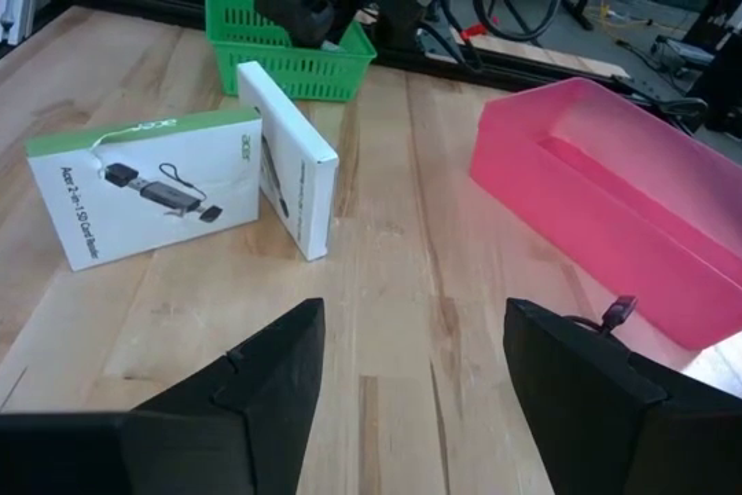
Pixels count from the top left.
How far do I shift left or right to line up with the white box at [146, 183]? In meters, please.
left 0.140 m

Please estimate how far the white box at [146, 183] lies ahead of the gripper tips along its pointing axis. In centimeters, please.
about 14.3 cm

